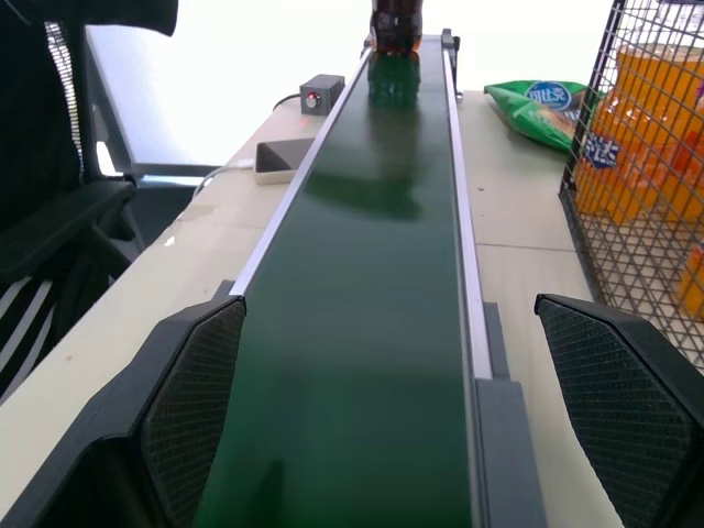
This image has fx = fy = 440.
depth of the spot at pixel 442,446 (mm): 119
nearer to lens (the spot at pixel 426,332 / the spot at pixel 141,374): spot at pixel 141,374
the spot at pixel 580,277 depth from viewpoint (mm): 284
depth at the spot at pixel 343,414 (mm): 125
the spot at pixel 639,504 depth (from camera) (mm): 66
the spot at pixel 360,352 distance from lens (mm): 145
